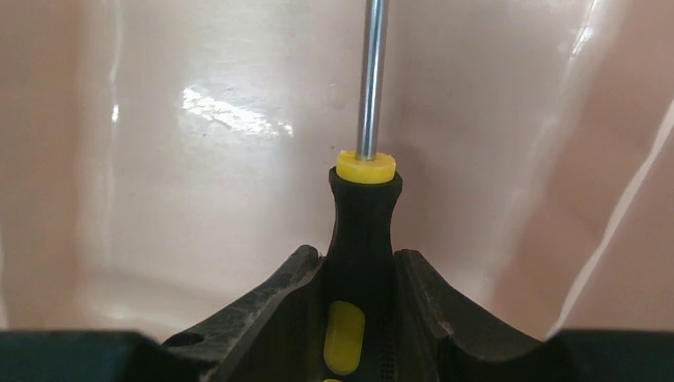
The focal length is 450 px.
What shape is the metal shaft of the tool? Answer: Long, thin and straight
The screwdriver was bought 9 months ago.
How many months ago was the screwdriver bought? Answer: The screwdriver was bought 9 months ago.
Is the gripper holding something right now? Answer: Yes, it is.
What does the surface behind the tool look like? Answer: Shiny, pale pinkish surface
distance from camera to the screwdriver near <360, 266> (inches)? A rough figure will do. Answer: 5 inches
